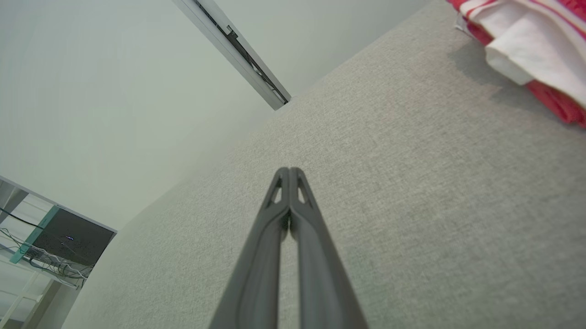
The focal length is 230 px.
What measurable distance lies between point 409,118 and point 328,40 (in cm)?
50.1

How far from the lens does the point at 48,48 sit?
1.840ft

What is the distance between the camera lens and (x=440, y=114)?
0.169 meters

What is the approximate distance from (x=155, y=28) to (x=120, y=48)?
116mm

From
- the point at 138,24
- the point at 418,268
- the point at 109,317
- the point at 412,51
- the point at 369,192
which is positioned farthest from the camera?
the point at 138,24

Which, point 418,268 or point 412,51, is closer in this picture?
point 418,268

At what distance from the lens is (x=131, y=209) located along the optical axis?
93.4 cm

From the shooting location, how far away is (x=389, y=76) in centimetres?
23.8

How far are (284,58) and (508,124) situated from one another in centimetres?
57.8

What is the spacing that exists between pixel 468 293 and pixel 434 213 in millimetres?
44

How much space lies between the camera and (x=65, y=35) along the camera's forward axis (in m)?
0.549

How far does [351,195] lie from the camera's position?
0.573ft

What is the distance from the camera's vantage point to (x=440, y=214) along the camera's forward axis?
13.0 centimetres

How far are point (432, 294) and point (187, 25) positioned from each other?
2.322 ft

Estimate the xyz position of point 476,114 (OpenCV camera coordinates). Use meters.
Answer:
(0.129, -0.033, 0.151)

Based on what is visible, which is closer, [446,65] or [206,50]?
[446,65]

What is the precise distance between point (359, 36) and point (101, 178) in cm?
100.3

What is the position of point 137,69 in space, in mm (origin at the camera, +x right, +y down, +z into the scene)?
(-431, -261, 616)

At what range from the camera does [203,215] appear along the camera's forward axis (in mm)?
308

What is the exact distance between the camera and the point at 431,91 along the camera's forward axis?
188 mm

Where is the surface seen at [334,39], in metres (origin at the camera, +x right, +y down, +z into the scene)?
(0.117, -0.329, 0.592)

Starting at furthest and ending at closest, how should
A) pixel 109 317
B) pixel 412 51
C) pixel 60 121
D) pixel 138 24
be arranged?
pixel 60 121
pixel 138 24
pixel 109 317
pixel 412 51
